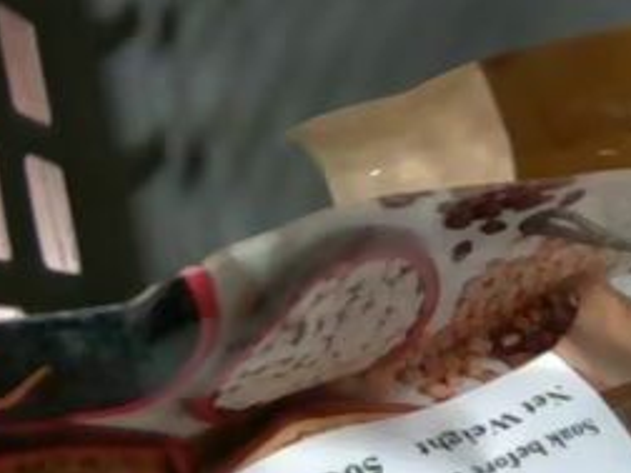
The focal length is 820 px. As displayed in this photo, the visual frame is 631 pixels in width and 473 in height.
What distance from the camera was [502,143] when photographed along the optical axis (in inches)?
7.90

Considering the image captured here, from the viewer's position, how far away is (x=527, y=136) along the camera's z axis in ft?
0.65

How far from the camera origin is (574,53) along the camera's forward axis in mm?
197

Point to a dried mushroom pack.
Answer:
[512, 339]

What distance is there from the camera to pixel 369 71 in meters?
0.22

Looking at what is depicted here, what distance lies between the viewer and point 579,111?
195mm
